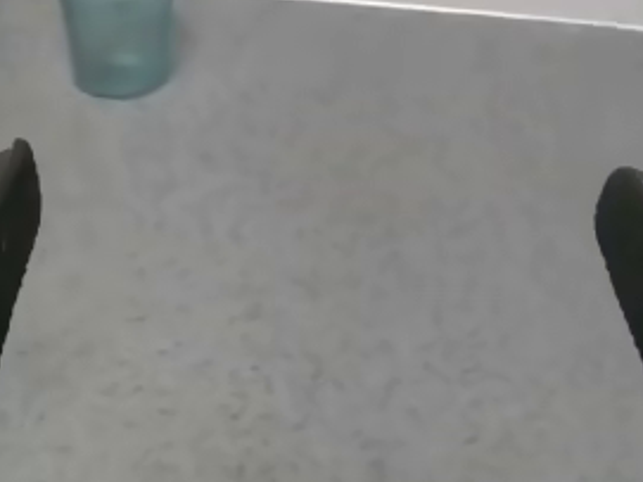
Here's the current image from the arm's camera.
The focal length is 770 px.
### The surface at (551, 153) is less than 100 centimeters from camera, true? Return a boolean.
True

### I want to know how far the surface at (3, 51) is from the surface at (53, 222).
The estimated distance from the surface at (53, 222) to the surface at (3, 51) is 20 centimeters.

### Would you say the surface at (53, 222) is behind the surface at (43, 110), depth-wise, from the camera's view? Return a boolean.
False

